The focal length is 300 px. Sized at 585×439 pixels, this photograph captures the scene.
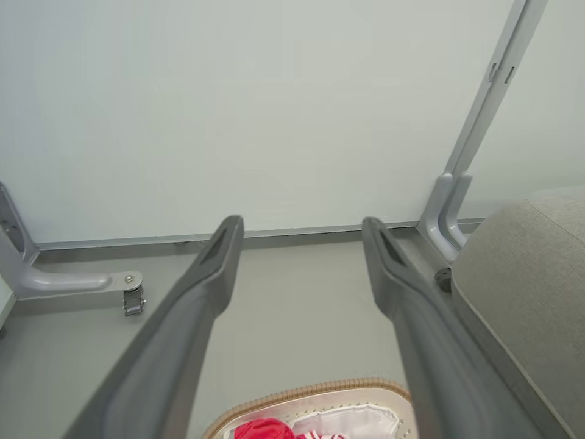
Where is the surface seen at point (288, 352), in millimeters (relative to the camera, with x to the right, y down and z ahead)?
(-7, 256, 575)

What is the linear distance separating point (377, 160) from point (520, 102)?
372 millimetres

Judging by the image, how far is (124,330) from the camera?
0.573 m

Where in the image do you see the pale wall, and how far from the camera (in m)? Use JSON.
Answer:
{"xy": [245, 109], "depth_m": 0.543}

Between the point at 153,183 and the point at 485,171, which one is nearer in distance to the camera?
the point at 153,183

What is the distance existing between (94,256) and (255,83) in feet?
1.804

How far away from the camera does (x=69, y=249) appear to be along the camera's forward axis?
2.274ft

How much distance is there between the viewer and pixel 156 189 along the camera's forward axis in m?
0.598

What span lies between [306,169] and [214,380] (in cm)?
44.8

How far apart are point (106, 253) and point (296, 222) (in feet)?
1.525

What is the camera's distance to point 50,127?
48.1 cm

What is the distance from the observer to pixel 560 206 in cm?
46.7

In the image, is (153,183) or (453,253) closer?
(153,183)

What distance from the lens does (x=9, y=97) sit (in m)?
0.440

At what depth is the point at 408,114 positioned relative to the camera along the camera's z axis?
2.060 ft

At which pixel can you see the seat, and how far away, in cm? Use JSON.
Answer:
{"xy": [573, 305], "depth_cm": 39.8}

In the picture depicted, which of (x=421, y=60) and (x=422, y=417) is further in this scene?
(x=421, y=60)

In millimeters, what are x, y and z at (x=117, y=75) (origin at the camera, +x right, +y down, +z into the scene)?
(-281, -233, 461)

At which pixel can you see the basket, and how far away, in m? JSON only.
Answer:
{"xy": [318, 387], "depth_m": 0.385}

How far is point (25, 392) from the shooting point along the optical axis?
46.6 centimetres
